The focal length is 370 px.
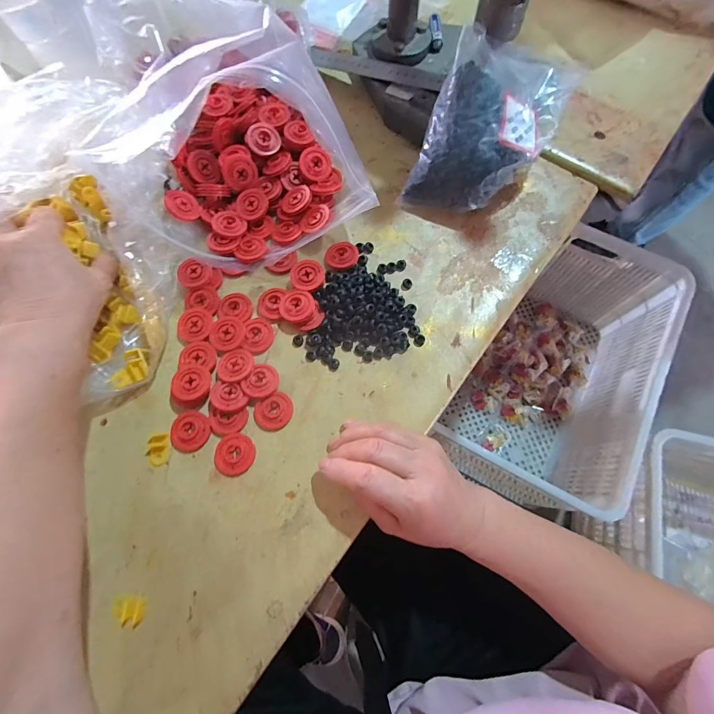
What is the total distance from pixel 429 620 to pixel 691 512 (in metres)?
1.05

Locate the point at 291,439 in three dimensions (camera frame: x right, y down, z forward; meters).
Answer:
(-0.056, 0.070, 0.320)

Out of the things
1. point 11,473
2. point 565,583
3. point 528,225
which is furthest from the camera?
point 528,225

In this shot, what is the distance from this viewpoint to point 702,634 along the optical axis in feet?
0.96

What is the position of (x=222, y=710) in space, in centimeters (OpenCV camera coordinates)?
(-9.3, 24.4, 25.8)

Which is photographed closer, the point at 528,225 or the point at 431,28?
the point at 528,225

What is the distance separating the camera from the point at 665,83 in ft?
1.49

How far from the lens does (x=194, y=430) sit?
0.32 metres

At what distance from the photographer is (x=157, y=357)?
0.33 m

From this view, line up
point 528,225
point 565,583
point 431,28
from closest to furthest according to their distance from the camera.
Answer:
point 565,583
point 528,225
point 431,28

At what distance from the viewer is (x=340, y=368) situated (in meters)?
0.34

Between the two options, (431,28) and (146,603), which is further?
(431,28)

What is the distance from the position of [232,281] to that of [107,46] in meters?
0.25

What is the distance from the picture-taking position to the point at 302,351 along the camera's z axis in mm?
346

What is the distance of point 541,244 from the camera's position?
1.250ft

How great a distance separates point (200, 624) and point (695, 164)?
121.5cm

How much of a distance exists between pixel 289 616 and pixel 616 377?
975 millimetres

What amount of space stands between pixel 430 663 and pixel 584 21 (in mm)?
786

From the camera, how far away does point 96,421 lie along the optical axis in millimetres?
324

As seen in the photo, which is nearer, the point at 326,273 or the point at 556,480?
the point at 326,273

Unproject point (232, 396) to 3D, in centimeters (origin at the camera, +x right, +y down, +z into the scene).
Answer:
(-10.7, 3.4, 32.2)

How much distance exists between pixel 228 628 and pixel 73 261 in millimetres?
311

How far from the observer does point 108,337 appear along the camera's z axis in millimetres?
333
